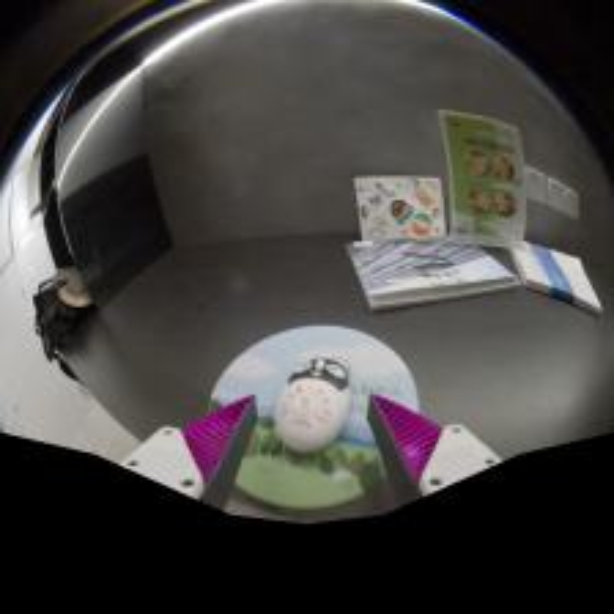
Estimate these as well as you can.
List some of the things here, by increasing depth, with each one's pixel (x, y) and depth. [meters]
- round landscape mat: [269, 472], 0.169 m
- white panda figurine: [313, 404], 0.186 m
- gray magazine: [393, 275], 0.376 m

